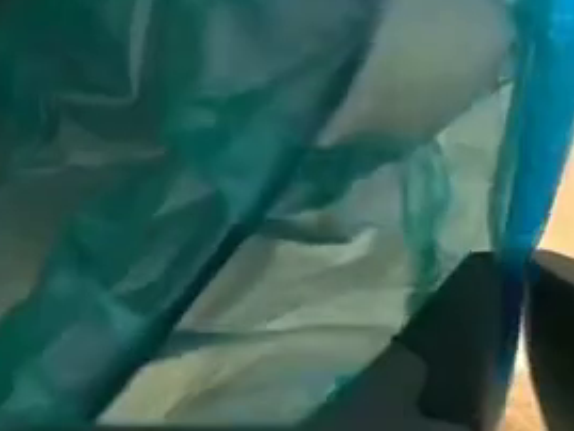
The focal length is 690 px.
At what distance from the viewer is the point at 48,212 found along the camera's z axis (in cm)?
26.3

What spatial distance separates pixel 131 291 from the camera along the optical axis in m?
0.269

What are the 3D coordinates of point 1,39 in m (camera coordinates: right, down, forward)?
(-0.092, -0.059, 0.249)

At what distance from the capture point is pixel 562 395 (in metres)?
0.084

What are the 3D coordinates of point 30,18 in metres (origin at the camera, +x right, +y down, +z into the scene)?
(-0.082, -0.066, 0.245)

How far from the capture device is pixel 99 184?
0.261m

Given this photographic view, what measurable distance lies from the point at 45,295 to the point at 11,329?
0.052 feet

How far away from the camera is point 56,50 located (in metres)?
0.247

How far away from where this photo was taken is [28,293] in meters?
0.269

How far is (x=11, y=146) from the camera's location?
10.14 inches

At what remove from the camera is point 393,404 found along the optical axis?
0.056 meters

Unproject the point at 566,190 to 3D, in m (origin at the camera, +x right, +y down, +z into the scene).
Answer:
(0.117, -0.010, 0.276)

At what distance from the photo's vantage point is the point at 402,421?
53 mm
